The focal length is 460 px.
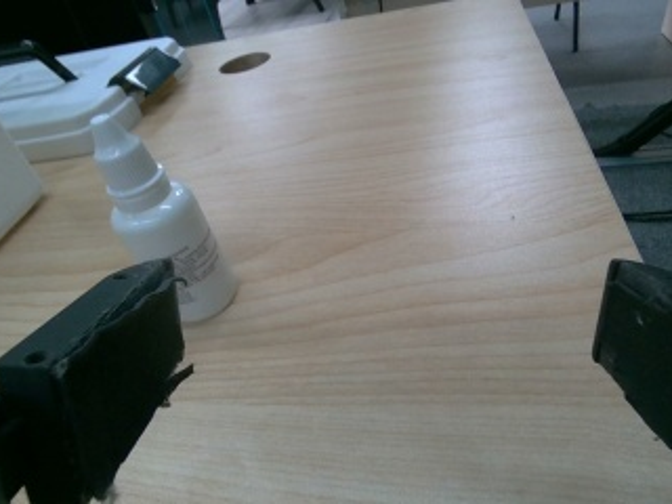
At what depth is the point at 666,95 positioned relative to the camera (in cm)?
138.2

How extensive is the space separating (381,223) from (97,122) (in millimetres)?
119

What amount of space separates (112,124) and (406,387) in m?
0.126

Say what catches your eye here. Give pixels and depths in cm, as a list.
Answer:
- small white dropper bottle (164, 225): 15.8 cm

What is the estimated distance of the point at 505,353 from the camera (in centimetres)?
14.6

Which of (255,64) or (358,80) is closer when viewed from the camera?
(358,80)

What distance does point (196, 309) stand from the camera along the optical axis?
18.3cm

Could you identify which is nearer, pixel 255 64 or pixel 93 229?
pixel 93 229

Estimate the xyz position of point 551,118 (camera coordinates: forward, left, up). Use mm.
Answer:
(245, -118, 73)

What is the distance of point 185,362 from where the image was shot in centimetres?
17.4

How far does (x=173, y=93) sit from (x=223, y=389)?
33.0cm

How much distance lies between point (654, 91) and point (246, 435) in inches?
68.65

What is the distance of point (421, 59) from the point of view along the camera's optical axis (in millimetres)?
346

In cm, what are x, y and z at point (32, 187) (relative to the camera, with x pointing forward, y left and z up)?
(28.7, 18.8, 4.0)

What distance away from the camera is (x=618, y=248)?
0.552 ft

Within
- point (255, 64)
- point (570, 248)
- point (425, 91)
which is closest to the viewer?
point (570, 248)

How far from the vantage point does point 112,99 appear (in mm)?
356

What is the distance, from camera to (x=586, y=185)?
199mm
